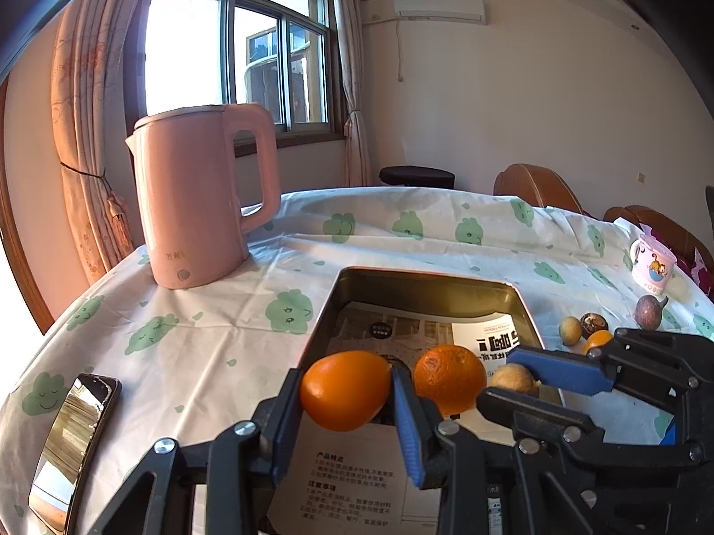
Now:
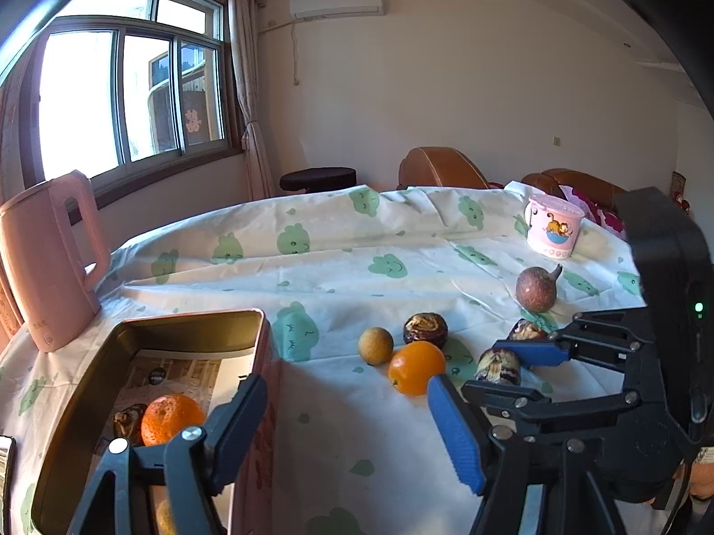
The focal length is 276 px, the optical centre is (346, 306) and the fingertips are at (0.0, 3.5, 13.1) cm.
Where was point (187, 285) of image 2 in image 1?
[374, 250]
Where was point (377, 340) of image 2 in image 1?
[577, 326]
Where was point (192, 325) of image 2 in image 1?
[426, 285]
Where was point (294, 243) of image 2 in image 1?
[469, 235]
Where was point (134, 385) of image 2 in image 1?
[351, 337]
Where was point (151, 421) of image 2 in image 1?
[449, 368]
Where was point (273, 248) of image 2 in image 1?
[450, 234]
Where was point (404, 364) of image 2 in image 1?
[597, 345]
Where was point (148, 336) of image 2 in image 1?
[367, 288]
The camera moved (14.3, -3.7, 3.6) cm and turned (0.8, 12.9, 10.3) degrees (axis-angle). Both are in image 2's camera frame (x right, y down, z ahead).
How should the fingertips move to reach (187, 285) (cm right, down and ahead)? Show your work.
In image 1: (374, 250)
Lens distortion: too large to triangulate
Depth by eye ≈ 30.1 cm
Right of the camera ≈ -19.7 cm
Down from the camera ≈ -2.7 cm
Offset = (right, down, depth) - fingertips = (-19.7, -2.7, 30.1) - (0.0, 3.5, 13.1) = (-19.7, -6.2, 17.0) cm
Between the fingers? no
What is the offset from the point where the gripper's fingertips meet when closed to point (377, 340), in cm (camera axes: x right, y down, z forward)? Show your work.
In image 1: (577, 326)
Lens distortion: too large to triangulate
Depth by eye ≈ 19.4 cm
Right of the camera = (x - centre x) · depth / focal length = (377 - 346) · 19.4 / 276 = 2.2 cm
Down from the camera = (y - centre y) · depth / focal length = (340 - 306) · 19.4 / 276 = 2.4 cm
Offset = (right, down, depth) - fingertips = (2.2, 2.4, 19.4) - (0.0, 3.5, 13.1) = (2.2, -1.1, 6.3) cm
Between the fingers? no
